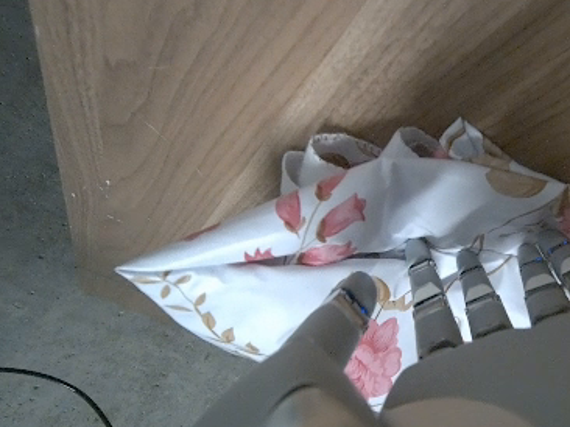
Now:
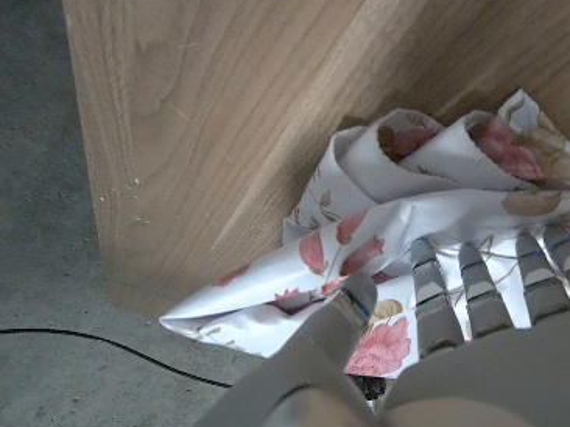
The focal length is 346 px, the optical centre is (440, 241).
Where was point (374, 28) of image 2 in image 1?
[341, 75]
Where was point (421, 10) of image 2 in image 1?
[386, 64]
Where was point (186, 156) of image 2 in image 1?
[157, 166]
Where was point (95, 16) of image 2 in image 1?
[64, 29]
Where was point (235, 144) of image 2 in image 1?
[207, 161]
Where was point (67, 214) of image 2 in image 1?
[48, 195]
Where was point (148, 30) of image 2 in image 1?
[117, 48]
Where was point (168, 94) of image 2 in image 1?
[139, 108]
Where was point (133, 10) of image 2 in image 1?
[101, 29]
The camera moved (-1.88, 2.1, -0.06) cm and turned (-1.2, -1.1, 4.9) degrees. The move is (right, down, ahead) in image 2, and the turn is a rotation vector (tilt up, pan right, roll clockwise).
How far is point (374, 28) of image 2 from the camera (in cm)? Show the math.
Same point in image 1: (341, 75)
Lens distortion: small, but non-square pixels can throw off triangulation
Estimated depth ≈ 16.6 cm
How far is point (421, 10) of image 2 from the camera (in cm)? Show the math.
Same point in image 1: (386, 64)
Lens distortion: small, but non-square pixels can throw off triangulation
Estimated depth ≈ 15.5 cm
